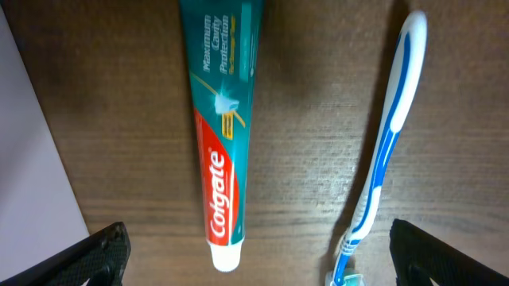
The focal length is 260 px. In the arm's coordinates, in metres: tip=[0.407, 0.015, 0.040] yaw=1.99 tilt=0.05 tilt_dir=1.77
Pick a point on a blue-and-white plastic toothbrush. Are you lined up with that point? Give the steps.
Blue-and-white plastic toothbrush: pixel (410, 46)
Spot straight below the gripper: (249, 184)
Error right in the image ≈ 0.066 m
Error up in the image ≈ 0.064 m
Image right, in the arm's axes = (cos(yaw), sin(yaw)) = (cos(1.99), sin(1.99)) = (-0.407, 0.913)
Image up, in the arm's axes = (-sin(yaw), cos(yaw)) = (-0.913, -0.407)
Move = error right * image right + error up * image up = 0.066 * (-0.407, 0.913) + 0.064 * (-0.913, -0.407) = (-0.085, 0.034) m
New position = tip + move = (0.407, 0.015) + (-0.085, 0.034) = (0.322, 0.049) m
Distance to move = sqrt((-0.085)^2 + 0.034^2) = 0.092 m
Lined up (within 0.02 m)? 0.092 >= 0.02, so no
